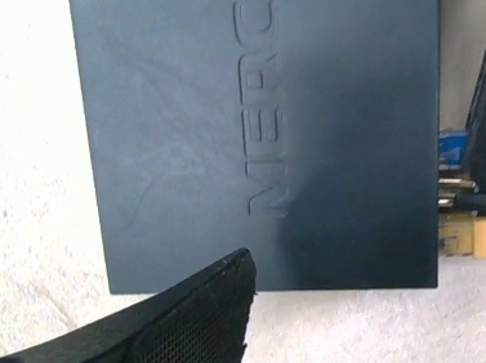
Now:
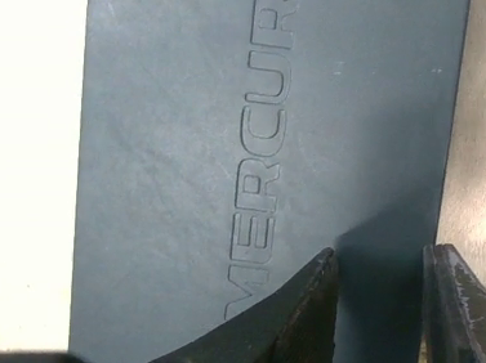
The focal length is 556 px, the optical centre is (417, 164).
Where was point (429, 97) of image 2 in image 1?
out of view
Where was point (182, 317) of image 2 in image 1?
[208, 218]
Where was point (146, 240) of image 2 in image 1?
[160, 149]
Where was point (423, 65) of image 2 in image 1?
out of view
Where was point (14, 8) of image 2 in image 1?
out of view
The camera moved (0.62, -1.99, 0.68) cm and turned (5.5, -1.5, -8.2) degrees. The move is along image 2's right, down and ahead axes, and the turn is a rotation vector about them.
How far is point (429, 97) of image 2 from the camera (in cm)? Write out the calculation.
In image 1: out of view, so can't triangulate
Depth by eye ≈ 14.3 cm
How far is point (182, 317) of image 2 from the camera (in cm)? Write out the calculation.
In image 1: (208, 218)
Lens distortion: small
Without the rotation = (208, 218) rotated by (-5.5, 1.5, 8.2) degrees = (213, 242)
Parallax in y = 242 - 317 = -75 px
Pixels from centre = 242 - 164 = 78 px
Depth = (focal length · move down - pixels from centre · move ahead) / parallax = (556 · (-1.99) - 78 · 0.68) / (-75) = (-1106.44 - 53.04) / (-75) = -1159.48 / (-75) = 15.5 cm
